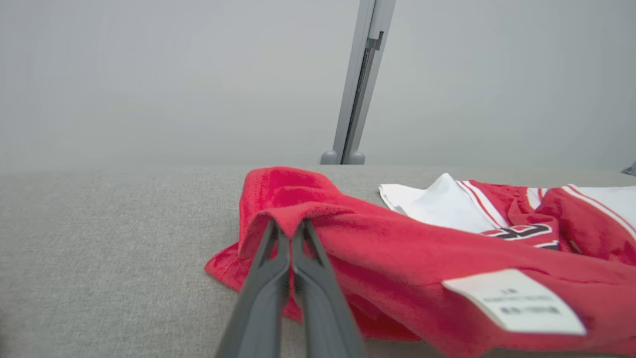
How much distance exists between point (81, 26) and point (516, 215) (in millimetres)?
702

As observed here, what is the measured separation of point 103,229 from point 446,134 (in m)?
0.77

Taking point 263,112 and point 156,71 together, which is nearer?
point 156,71

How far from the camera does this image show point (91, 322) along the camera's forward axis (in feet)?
0.49

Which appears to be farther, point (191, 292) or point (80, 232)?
point (80, 232)

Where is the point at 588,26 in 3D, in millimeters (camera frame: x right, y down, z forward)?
(632, -357, 703)

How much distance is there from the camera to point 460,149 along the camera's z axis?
0.81 meters

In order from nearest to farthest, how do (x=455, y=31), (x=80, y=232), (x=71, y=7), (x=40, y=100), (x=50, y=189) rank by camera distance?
(x=80, y=232) < (x=50, y=189) < (x=71, y=7) < (x=40, y=100) < (x=455, y=31)

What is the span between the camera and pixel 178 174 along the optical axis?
314 mm

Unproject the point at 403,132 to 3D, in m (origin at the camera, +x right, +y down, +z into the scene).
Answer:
(0.212, -0.115, 0.746)

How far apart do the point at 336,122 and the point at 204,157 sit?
31.9 cm

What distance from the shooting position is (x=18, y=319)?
0.466 ft

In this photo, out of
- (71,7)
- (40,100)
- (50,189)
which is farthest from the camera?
(40,100)

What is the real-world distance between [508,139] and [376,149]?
38.6 centimetres

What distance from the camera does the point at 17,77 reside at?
487 mm

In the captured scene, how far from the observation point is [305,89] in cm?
63.6

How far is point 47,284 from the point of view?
0.17m

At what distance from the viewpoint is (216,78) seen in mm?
581

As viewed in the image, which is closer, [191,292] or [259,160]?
[191,292]

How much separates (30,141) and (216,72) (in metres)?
0.42

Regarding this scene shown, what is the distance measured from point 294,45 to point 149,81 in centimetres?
29.5

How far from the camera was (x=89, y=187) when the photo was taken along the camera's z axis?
271 millimetres

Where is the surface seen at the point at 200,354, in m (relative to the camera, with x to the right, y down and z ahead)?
(-0.063, 0.095, 0.143)
